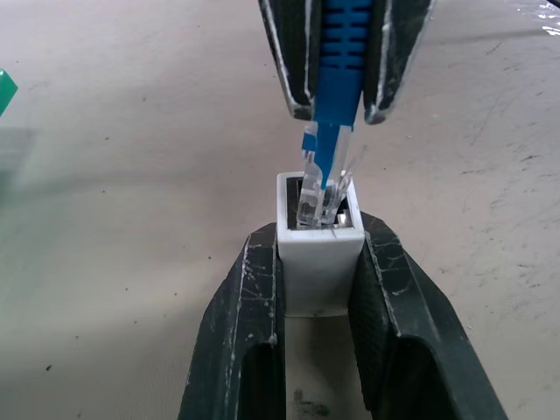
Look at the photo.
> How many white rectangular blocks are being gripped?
There is one white block being gripped.
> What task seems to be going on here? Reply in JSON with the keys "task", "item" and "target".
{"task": "inserting a plug into a socket", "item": "blue cable with a clear plug", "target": "white connector block"}
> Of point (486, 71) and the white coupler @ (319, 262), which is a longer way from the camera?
point (486, 71)
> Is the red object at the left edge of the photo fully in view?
It's green, and only partly visible.
